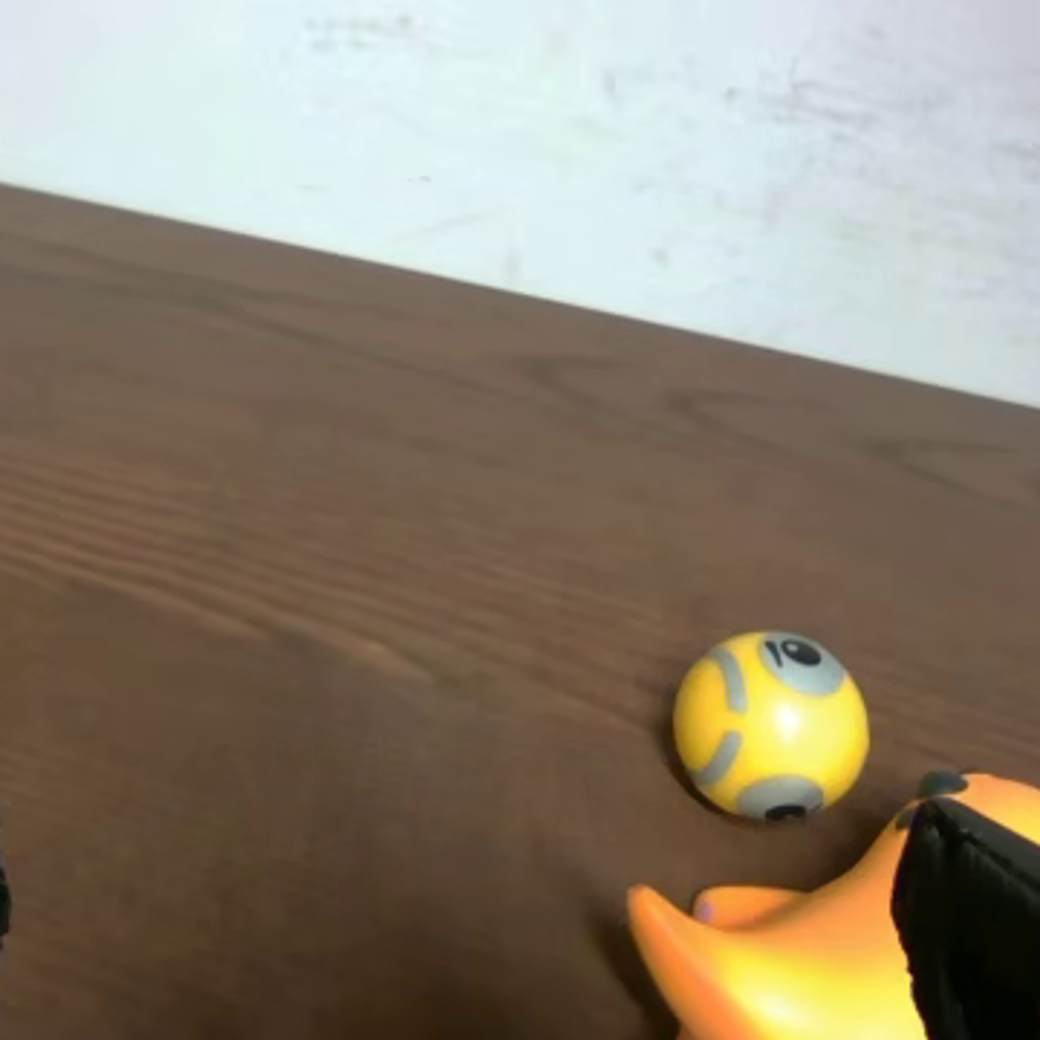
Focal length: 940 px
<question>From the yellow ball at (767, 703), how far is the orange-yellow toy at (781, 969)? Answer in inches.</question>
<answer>3.4</answer>
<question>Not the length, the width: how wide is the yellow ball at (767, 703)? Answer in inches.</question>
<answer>2.2</answer>
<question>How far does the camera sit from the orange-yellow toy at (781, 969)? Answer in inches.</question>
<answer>7.9</answer>
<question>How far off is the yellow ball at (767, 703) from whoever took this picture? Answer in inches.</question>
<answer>10.8</answer>
